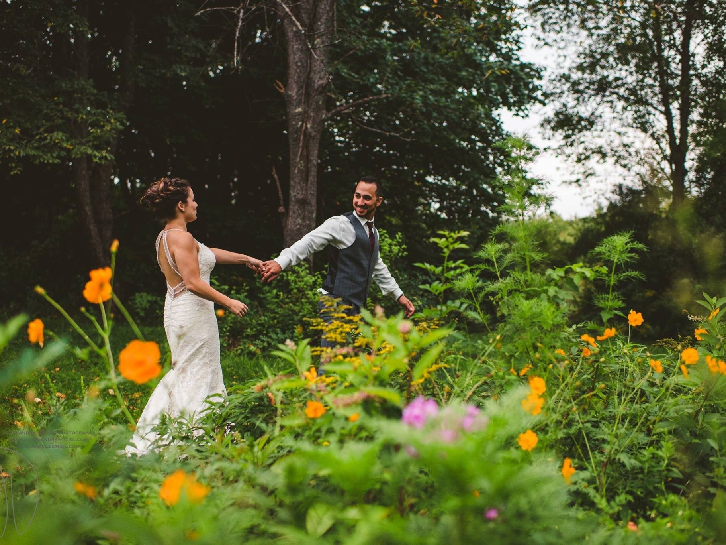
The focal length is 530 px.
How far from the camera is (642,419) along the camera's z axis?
204 centimetres

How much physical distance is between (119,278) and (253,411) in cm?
1138

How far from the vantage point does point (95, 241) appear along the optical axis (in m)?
10.4

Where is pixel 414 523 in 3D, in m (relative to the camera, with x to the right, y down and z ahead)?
(0.12, 0.58, 1.23)

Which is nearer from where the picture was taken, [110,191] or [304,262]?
[304,262]

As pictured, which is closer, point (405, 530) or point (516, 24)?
point (405, 530)

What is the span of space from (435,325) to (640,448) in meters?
1.02

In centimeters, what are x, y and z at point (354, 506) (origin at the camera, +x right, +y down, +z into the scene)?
(-2, 58, 132)

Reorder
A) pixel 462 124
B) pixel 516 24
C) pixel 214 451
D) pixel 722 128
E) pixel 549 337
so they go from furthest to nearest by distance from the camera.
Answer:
pixel 462 124 > pixel 516 24 > pixel 549 337 > pixel 214 451 > pixel 722 128

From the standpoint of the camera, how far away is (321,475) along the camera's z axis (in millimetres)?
1445

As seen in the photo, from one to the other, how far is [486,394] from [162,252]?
2.33 metres

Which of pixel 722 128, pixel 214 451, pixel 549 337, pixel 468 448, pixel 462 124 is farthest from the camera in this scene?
pixel 462 124

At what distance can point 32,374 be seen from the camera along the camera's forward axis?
5200 millimetres

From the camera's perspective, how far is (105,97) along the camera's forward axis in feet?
28.9

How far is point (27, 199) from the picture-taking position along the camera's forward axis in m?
12.2

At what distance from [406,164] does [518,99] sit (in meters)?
2.97

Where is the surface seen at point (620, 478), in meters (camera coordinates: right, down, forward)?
(0.97, 0.77, 1.99)

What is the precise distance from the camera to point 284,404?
2.13 metres

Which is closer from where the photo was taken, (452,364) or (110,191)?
(452,364)

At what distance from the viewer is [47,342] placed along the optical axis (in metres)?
7.99

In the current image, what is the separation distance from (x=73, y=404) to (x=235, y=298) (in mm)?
3888

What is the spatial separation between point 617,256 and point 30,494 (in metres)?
2.71

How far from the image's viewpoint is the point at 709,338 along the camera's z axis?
249cm
